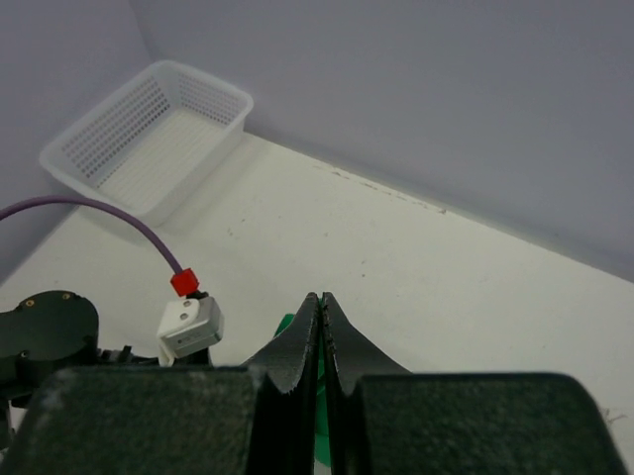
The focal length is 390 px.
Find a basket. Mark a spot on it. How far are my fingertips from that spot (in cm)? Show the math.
Where the fingertips would meet: at (321, 290), depth ≈ 14.9 cm
Basket: at (149, 140), depth ≈ 85.8 cm
Ahead = object depth - fingertip depth = 85.8 - 14.9 = 70.9 cm
Right of the fingertips ≈ -38.8 cm
Down from the fingertips ≈ -24.8 cm
Distance = √(ahead² + right² + down²) = √(70.9² + (-38.8)² + (-24.8)²) = 84.5 cm
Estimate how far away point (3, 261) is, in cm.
71.7
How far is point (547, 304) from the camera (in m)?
0.682
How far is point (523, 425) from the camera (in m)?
0.031
